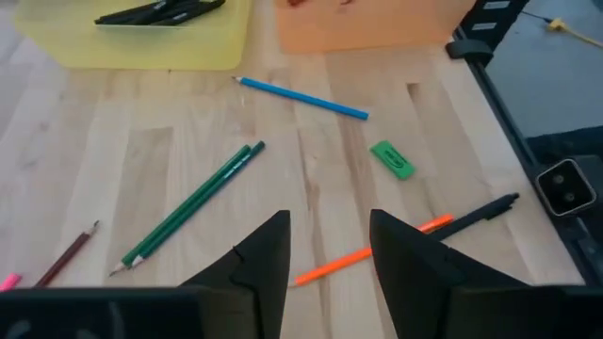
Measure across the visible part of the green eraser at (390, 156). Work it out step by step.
True span ≈ 4.9 cm
Endpoints: (377, 143), (409, 176)
Span in the image = √((409 - 377)² + (176 - 143)²) = 46 px
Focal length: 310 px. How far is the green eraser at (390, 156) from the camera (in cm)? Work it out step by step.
Distance = focal length × true span / span in the image = 310 × 4.9 / 46 = 33.0 cm
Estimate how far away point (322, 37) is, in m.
0.39
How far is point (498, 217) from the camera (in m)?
0.29
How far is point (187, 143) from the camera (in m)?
0.34
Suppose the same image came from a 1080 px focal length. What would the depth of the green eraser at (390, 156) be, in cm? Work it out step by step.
Distance = focal length × true span / span in the image = 1080 × 4.9 / 46 = 115.0 cm
